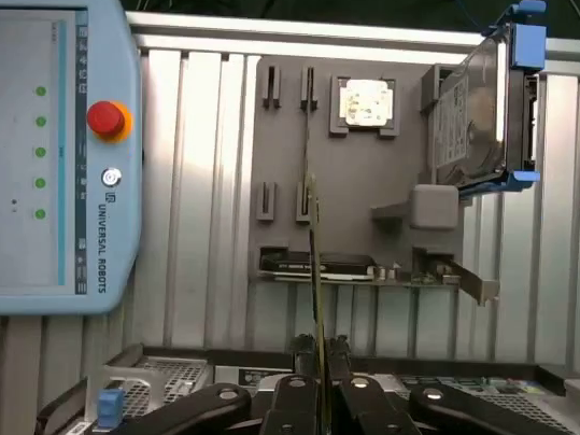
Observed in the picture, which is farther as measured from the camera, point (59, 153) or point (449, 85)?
point (59, 153)

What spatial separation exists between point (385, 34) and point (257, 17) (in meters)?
0.958

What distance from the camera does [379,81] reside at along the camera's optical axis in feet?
1.301

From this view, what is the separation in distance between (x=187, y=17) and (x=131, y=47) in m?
0.069

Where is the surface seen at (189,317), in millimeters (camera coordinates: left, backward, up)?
(96, -410, -96)

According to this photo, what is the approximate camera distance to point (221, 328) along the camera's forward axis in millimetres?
410

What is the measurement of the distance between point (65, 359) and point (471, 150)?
40.8 centimetres

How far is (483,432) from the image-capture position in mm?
87

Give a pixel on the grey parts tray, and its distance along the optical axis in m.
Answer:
[386,173], 0.407 m

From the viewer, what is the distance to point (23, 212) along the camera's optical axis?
0.386 meters

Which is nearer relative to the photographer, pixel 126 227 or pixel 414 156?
pixel 126 227

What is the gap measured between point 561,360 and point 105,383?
41.3 centimetres

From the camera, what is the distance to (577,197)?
417mm

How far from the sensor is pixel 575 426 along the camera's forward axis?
0.964 ft

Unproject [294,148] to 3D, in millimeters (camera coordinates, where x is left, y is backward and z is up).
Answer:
(-4, -408, 67)

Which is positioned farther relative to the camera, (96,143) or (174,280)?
(174,280)

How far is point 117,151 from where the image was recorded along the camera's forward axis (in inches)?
15.08

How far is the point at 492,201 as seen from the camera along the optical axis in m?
0.416
